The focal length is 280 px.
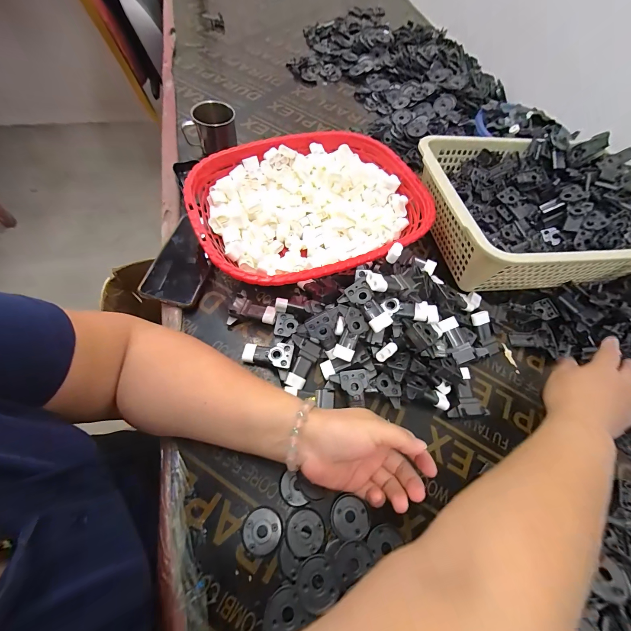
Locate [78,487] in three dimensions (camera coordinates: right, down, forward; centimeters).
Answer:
(-17.4, 12.6, 20.7)

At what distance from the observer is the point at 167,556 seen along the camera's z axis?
0.278 m

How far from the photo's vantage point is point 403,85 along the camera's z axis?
71.9 centimetres

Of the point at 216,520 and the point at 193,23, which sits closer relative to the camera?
the point at 216,520

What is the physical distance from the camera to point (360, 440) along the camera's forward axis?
0.261 metres

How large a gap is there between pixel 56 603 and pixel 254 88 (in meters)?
0.903

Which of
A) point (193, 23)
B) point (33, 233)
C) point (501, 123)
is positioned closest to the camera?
point (501, 123)

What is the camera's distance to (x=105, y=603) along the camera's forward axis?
7.18 inches

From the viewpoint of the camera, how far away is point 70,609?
16.3 centimetres

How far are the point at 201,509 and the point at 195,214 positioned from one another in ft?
1.156

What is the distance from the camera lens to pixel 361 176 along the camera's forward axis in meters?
0.484

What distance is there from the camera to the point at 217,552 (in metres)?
0.288

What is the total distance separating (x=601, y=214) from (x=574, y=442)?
0.422 metres

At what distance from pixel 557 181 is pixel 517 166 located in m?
0.071

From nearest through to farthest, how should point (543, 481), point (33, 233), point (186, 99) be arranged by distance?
point (543, 481), point (186, 99), point (33, 233)

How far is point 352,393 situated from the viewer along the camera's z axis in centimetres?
35.0

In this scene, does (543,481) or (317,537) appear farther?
(317,537)

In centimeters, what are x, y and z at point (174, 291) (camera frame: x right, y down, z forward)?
(-19.8, -3.3, 39.7)

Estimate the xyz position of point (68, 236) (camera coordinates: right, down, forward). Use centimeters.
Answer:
(-118.8, -38.0, 136.0)

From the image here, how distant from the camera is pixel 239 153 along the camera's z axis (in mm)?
446

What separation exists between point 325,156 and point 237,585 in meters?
0.586

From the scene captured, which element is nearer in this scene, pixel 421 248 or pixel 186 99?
pixel 421 248
